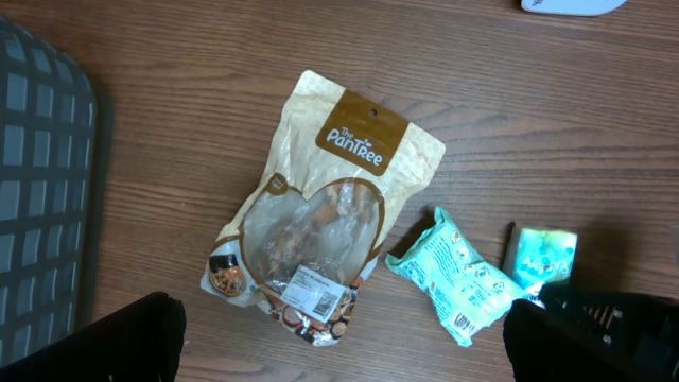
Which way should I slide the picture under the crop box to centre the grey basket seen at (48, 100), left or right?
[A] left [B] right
B
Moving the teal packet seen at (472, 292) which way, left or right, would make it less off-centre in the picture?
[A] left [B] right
A
